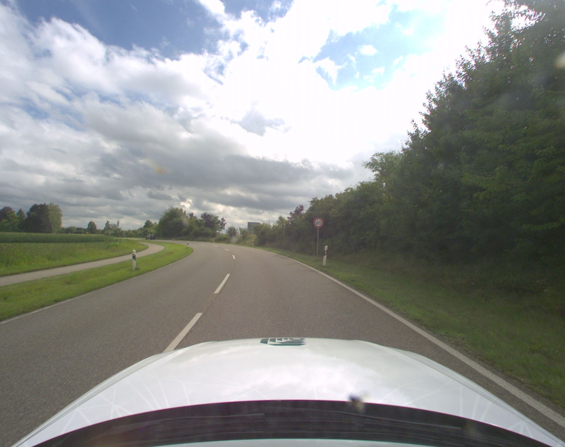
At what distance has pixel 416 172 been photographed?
985 centimetres

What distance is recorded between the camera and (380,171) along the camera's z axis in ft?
53.9

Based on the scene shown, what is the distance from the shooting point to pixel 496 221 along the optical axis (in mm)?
8699

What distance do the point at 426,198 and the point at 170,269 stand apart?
11.7m

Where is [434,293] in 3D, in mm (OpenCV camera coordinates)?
(4244, 1922, 7573)

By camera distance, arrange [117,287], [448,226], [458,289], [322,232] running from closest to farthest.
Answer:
1. [458,289]
2. [117,287]
3. [448,226]
4. [322,232]

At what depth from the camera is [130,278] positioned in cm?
1075

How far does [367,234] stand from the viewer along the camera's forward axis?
17180 millimetres

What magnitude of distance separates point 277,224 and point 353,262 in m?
24.0

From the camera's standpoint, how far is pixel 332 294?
6.84m

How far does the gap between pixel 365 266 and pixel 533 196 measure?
7.44 meters

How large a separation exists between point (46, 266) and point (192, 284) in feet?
40.2

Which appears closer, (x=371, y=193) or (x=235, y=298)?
(x=235, y=298)

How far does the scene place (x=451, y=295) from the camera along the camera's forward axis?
7615 millimetres

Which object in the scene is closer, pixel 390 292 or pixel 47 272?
pixel 390 292

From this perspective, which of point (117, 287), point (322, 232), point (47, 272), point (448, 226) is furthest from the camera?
point (322, 232)

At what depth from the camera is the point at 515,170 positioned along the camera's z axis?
6536 millimetres

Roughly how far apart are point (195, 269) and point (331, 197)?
1371cm

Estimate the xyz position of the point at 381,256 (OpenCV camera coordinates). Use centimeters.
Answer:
(513, 173, 1410)

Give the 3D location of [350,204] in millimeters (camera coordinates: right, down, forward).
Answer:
(4502, -1220, 18147)

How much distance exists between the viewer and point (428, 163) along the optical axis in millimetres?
10462

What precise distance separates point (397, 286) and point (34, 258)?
815 inches

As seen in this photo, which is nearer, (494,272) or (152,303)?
(152,303)
